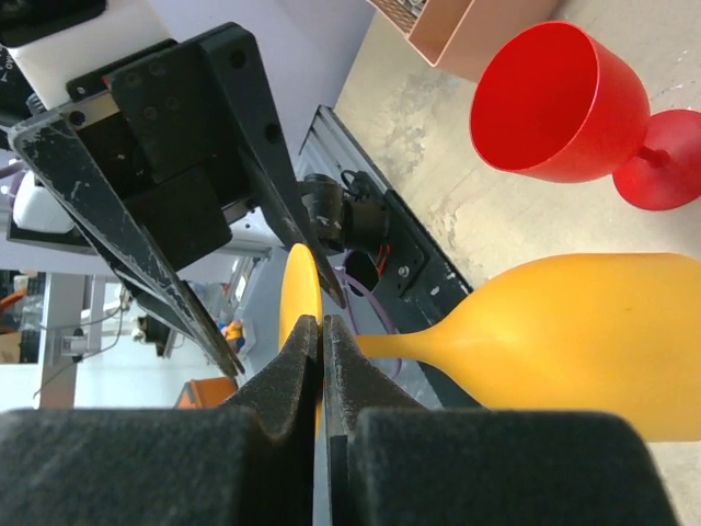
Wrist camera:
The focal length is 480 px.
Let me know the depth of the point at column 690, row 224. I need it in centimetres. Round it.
35 centimetres
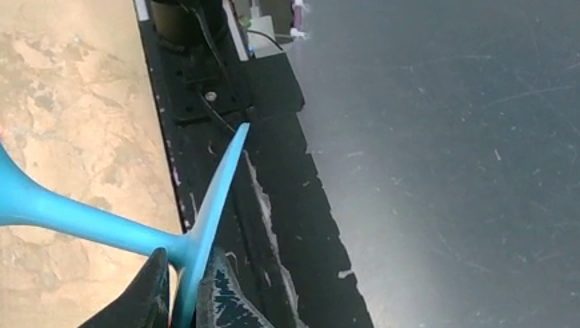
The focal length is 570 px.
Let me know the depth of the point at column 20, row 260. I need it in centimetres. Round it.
41 centimetres
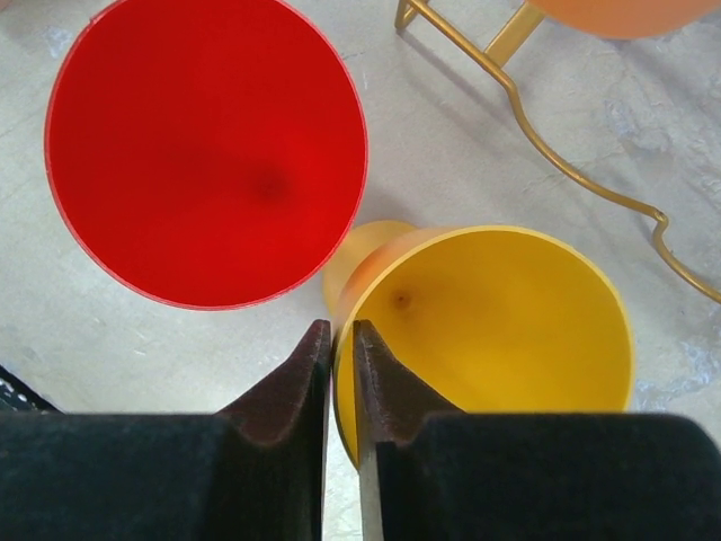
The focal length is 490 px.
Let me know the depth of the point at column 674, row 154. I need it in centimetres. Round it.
29 centimetres
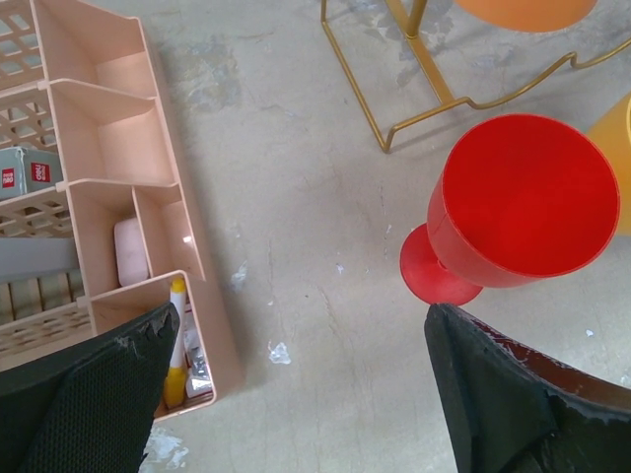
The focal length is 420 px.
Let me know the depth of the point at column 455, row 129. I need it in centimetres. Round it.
38 centimetres
